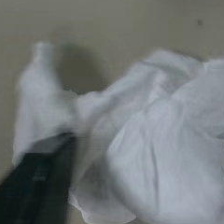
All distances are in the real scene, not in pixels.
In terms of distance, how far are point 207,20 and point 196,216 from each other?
0.061 m

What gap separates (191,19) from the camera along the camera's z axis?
11.4 centimetres

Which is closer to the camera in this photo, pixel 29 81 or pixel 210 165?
pixel 210 165

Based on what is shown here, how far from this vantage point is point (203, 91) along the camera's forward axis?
9.5 cm

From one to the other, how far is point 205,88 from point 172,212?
3.3 centimetres

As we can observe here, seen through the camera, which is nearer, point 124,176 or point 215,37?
point 124,176

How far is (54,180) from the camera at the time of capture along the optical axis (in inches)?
3.05

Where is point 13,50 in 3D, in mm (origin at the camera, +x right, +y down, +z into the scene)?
(-32, -20, 122)

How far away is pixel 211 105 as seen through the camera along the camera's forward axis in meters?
0.093

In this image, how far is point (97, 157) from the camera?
0.098m

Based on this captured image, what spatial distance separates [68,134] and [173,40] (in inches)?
1.78

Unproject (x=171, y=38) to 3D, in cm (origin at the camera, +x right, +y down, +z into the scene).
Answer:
(1.9, -2.3, 11.5)

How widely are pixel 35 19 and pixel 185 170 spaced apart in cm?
7.1

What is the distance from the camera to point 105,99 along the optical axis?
101 millimetres

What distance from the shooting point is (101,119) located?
10.1cm

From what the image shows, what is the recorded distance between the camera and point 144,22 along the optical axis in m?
0.116

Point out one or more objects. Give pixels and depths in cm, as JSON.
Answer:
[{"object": "crumpled white tissue", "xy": [152, 144], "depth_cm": 9.0}]
